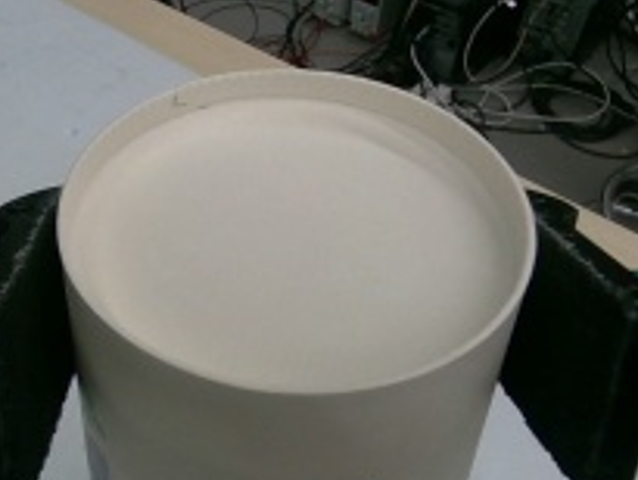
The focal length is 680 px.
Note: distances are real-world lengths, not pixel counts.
Can you estimate how far point 368,366 is from point 241,366? Answer in a sentence. Between point 241,366 and point 368,366, the distance is 14 millimetres.
What depth does the camera see point 586,353 at? Answer in a sentence. The z-distance from the camera to point 586,353 is 86 millimetres.
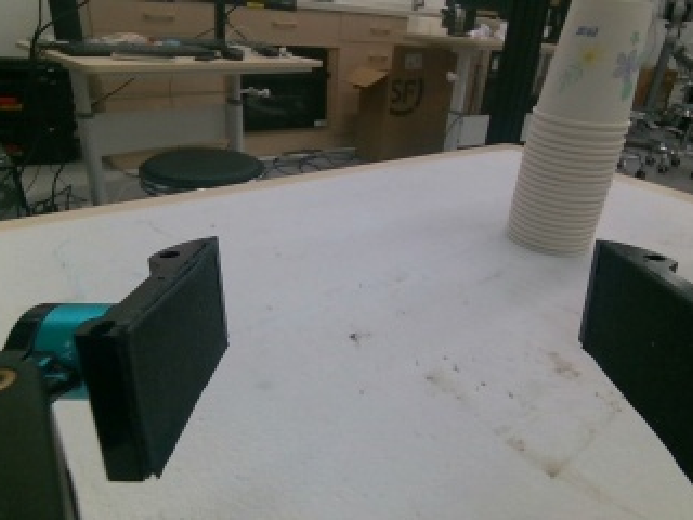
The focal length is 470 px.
Can you estimate how far point 37,274 is from point 191,458? Answer in a sentence. Between point 191,458 and point 37,274, the distance is 196 millimetres.
What depth does the camera see point 191,458 at? Answer in a sentence. The z-distance from the camera to point 191,458 is 192 millimetres.
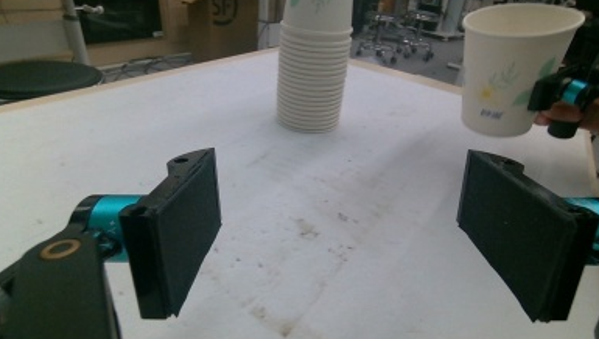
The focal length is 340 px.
Can you estimate how far point 557,213 is from point 344,164? Answer in a sentence. Between point 344,164 and point 557,213, the distance is 245 millimetres.
What depth does the camera see point 483,92 at? Answer in a sentence. The z-distance from the camera to point 483,92 is 241 millimetres.
